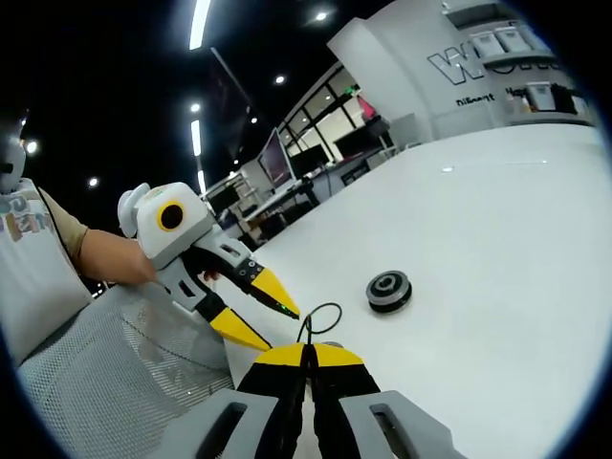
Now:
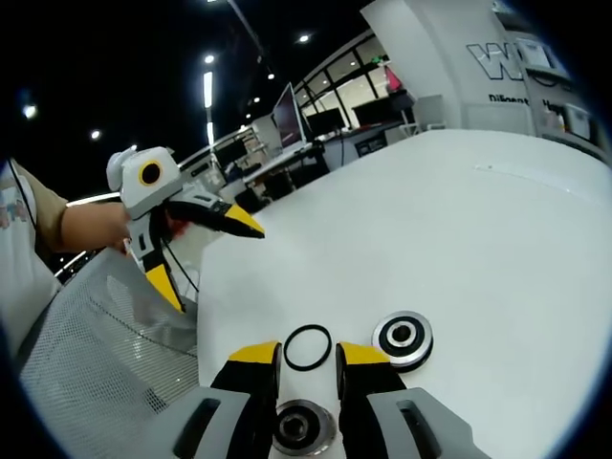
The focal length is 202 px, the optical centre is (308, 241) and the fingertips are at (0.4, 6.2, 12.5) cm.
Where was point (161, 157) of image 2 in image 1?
[182, 196]
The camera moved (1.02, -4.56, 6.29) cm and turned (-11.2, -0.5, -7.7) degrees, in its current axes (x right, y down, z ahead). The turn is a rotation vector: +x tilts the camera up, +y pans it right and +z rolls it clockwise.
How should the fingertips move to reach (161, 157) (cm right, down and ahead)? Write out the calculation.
Match in image 1: (182, 196)
Lens distortion: too large to triangulate
Depth by eye ≈ 16.2 cm
Right of the camera ≈ -16.0 cm
Down from the camera ≈ -9.2 cm
Offset = (right, down, depth) - fingertips = (-16.0, -9.2, 16.2) - (0.4, 6.2, 12.5) = (-16.4, -15.4, 3.7) cm
Would closing now pinch that exact spot? no
